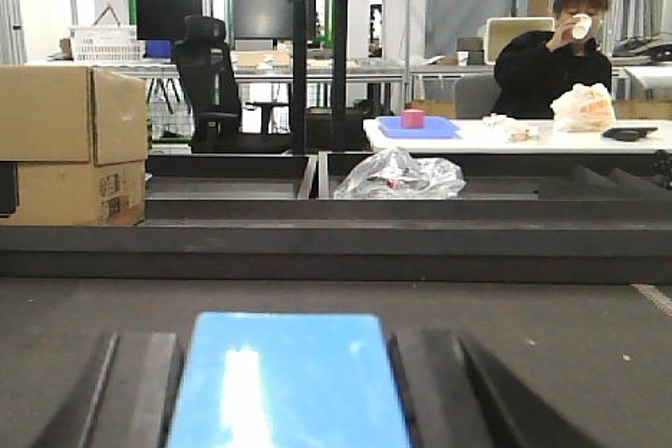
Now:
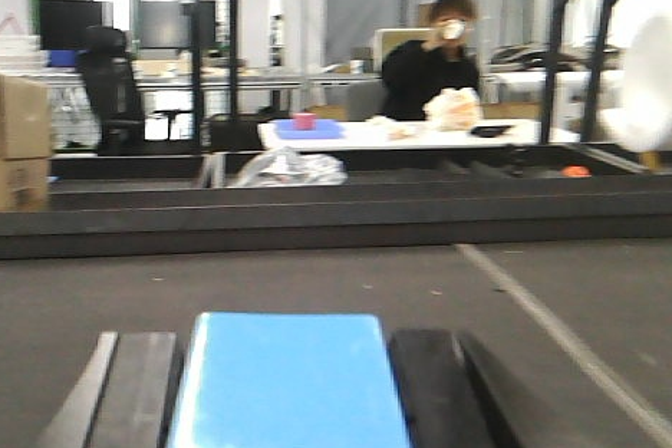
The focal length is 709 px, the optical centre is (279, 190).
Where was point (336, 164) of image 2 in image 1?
[455, 170]
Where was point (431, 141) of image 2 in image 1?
[560, 144]
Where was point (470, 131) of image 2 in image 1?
[604, 133]
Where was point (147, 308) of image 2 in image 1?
hidden
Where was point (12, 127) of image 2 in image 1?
[106, 128]
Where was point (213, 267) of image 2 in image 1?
[329, 299]
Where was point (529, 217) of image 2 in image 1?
out of view
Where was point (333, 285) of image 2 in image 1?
[481, 332]
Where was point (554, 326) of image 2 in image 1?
out of view
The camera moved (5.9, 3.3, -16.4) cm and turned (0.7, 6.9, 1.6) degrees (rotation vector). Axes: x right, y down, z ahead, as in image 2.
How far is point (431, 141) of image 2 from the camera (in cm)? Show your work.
Same point in image 1: (560, 144)
Lens distortion: small
Corrected for the turn = (560, 144) rotated by (-0.7, -6.9, -1.6) degrees = (464, 148)
Parallax in x = 464 - 431 = 33 px
Pixels from centre = 464 - 279 = 185 px
Depth = (focal length * move right - pixels from centre * move ahead) / parallax = (709 * 5.9 - 185 * (-16.4)) / 33 = (4183.1 - (-3034)) / 33 = 7217.1 / 33 = 218.7 cm
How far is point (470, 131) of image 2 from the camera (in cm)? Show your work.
Same point in image 1: (604, 133)
Lens distortion: small
Corrected for the turn = (604, 133) rotated by (-0.7, -6.9, -1.6) degrees = (504, 137)
Parallax in x = 504 - 470 = 34 px
Pixels from centre = 504 - 279 = 225 px
Depth = (focal length * move right - pixels from centre * move ahead) / parallax = (709 * 5.9 - 225 * (-16.4)) / 34 = (4183.1 - (-3690)) / 34 = 7873.1 / 34 = 231.6 cm
